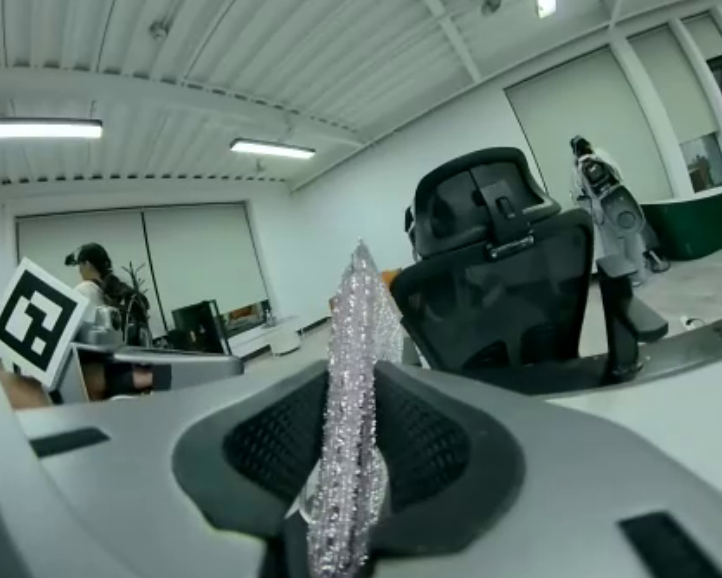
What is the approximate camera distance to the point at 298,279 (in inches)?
179.33

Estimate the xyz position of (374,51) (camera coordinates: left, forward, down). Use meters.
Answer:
(-0.139, 1.832, -2.231)

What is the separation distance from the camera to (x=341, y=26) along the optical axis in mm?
1448

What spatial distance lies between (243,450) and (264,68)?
2681 millimetres

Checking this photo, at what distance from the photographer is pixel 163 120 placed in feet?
6.159

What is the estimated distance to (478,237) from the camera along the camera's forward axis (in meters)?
0.488

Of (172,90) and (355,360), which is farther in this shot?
(172,90)

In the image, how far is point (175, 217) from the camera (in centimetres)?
331.1

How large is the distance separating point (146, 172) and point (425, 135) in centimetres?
394.2

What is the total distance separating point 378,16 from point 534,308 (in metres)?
2.396

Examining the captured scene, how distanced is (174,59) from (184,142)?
131.2cm

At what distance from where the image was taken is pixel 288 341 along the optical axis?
3721 mm

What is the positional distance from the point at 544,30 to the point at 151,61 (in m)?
4.012

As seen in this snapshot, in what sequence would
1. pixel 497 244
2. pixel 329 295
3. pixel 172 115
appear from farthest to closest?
pixel 329 295 > pixel 172 115 > pixel 497 244

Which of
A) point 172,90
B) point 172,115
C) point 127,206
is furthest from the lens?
point 127,206

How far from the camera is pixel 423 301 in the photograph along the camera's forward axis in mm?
556

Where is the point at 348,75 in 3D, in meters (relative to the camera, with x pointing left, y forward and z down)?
(0.126, 2.120, -2.185)

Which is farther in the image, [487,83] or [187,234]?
[187,234]

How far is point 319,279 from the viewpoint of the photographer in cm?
483.2

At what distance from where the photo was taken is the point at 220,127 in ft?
7.736

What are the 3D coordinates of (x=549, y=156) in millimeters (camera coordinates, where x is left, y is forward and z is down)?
(-2371, 2533, -1537)

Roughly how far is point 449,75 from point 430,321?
11.216ft

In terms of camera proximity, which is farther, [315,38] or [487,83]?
[487,83]
